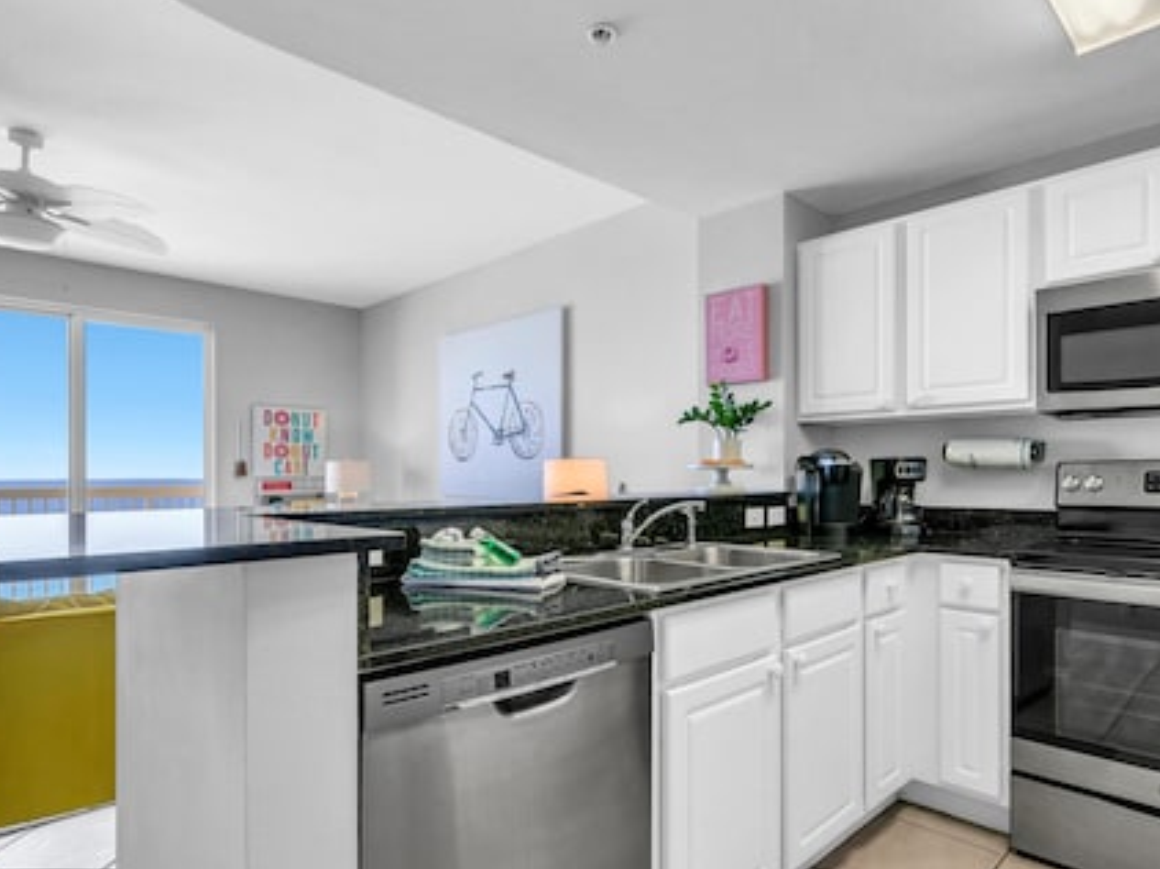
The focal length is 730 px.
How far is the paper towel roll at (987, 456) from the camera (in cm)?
261.1
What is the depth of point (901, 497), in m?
2.812
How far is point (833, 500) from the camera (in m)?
2.844
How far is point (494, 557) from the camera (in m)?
1.588
